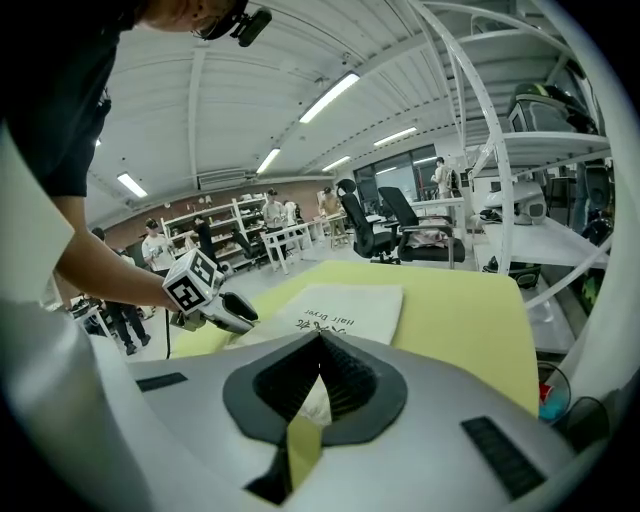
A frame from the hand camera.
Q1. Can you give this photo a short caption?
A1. Handheld grippers at a table in a busy workshop

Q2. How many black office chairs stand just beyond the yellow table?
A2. Two

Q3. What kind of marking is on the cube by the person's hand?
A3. Black-and-white square marker patterns

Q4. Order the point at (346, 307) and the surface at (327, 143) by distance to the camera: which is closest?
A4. The point at (346, 307).

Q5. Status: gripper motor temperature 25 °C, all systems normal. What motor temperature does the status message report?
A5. 25 °C

